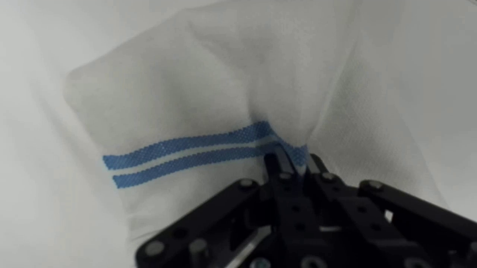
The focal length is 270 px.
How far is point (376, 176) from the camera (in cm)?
16.7
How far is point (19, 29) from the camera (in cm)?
16.5
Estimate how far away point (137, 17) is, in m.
0.156
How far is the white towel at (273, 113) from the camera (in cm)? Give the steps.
Real span ≈ 18.2 cm
Endpoints: (97, 145), (392, 93)
Apparent span = sqrt((392 - 97)^2 + (145 - 93)^2) = 300 px
Distance from the camera = focal length * real span / apparent span = 270 * 18.2 / 300 = 16.4 cm
